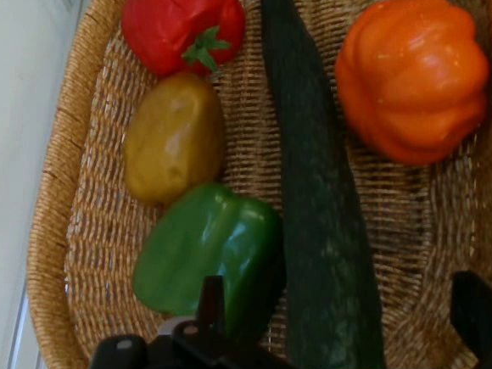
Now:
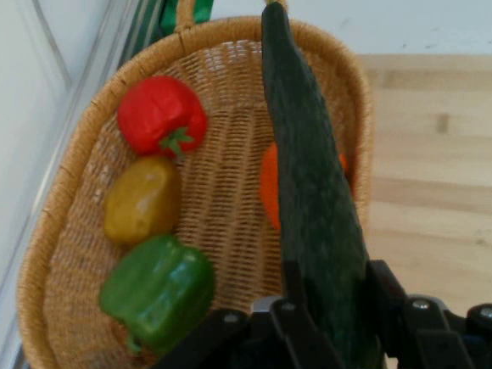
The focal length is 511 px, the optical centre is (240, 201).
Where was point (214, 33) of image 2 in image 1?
out of view
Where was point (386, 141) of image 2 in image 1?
out of view
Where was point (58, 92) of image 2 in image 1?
[55, 16]
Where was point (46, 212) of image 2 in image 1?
[48, 173]
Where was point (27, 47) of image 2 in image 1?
out of view
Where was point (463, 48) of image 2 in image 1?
out of view
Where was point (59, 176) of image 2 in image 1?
[59, 121]
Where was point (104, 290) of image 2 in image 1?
[139, 273]
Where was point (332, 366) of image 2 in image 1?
on the gripper
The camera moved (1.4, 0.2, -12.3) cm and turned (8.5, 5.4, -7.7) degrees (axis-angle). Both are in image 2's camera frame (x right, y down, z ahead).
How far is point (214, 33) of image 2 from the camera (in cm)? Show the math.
Same point in image 1: out of view, so can't triangulate
Depth by eye ~ 47.6 cm
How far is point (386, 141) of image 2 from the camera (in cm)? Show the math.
Same point in image 1: out of view, so can't triangulate
Depth by eye ~ 44.9 cm
